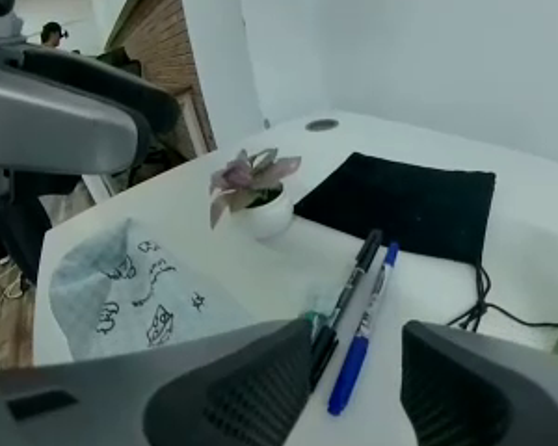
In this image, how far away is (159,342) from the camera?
169 mm

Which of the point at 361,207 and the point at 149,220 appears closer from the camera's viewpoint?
the point at 361,207

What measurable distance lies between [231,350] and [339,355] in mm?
112

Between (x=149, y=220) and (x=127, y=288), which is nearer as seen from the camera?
(x=127, y=288)

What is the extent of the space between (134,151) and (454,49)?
0.476 m

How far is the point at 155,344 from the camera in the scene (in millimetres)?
170

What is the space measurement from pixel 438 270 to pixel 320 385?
0.126 m

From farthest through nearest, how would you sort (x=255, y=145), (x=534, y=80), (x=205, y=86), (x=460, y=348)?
1. (x=205, y=86)
2. (x=255, y=145)
3. (x=534, y=80)
4. (x=460, y=348)

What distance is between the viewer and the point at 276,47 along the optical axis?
560 mm

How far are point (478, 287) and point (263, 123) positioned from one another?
583 mm

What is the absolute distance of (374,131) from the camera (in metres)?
0.458

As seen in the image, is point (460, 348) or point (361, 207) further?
point (361, 207)

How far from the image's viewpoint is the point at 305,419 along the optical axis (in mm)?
153

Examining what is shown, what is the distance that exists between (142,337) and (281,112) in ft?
1.887

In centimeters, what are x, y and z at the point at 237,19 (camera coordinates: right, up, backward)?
(-11.3, 42.6, -52.5)

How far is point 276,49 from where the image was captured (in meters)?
0.561

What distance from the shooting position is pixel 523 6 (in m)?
0.217

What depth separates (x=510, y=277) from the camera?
0.564 ft

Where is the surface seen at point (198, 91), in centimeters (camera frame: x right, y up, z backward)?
(-50.2, 74.2, -157.3)

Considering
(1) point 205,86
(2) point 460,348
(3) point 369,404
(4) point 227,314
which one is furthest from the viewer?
(1) point 205,86

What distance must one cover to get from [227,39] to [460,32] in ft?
1.697

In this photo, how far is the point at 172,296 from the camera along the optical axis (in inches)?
7.41

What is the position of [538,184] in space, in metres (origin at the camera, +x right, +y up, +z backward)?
(0.301, 0.037, -0.236)
